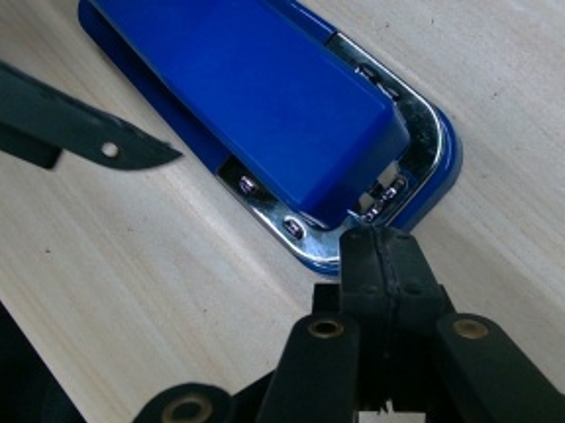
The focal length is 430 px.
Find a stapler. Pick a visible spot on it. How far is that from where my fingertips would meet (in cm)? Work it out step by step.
Where the fingertips would meet: at (370, 259), depth: about 11.2 cm
Stapler: at (314, 134), depth: about 6.9 cm
Forward = object depth - fingertip depth = 6.9 - 11.2 = -4.3 cm
Right of the fingertips: about -1.2 cm
Down from the fingertips: about -2.3 cm
Distance = sqrt(forward^2 + right^2 + down^2) = sqrt((-4.3)^2 + (-1.2)^2 + (-2.3)^2) = 5.0 cm
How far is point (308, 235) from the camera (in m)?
0.118
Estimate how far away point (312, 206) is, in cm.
7.0
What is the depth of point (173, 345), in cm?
14.0
